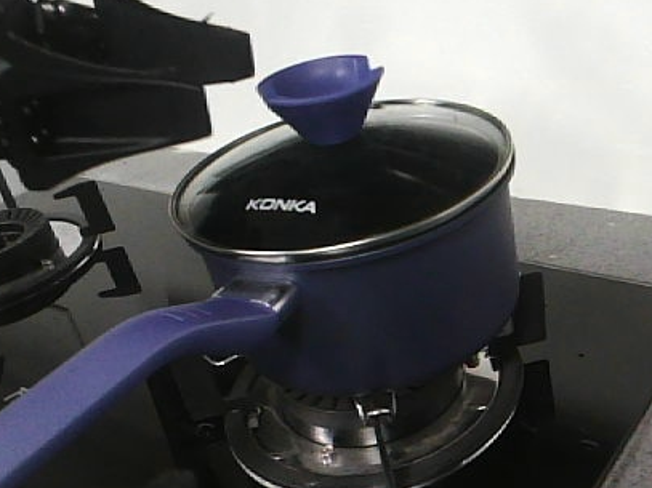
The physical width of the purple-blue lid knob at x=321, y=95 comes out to 4.8 centimeters.
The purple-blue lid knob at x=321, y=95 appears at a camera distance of 39.8 centimeters.
